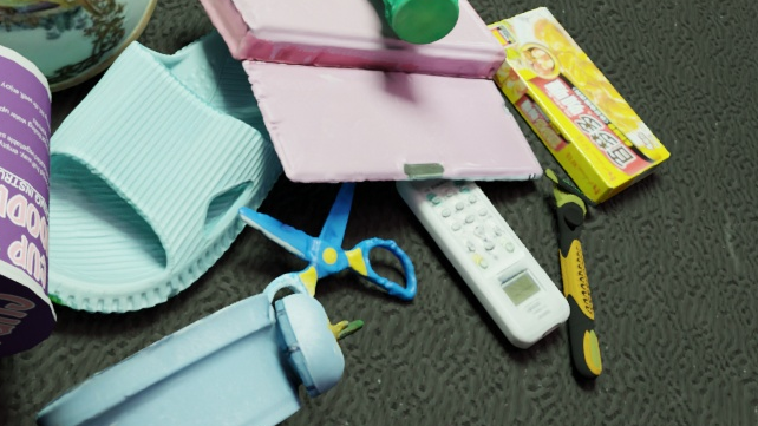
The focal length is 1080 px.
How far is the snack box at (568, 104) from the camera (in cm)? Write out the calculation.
Edge pixels: (496, 21), (632, 182)
Actual size ≈ 15.6 cm
Size in pixels = √((632 - 496)² + (182 - 21)²) = 211 px
Depth = focal length × actual size / size in pixels = 1080 × 15.6 / 211 = 79.8 cm
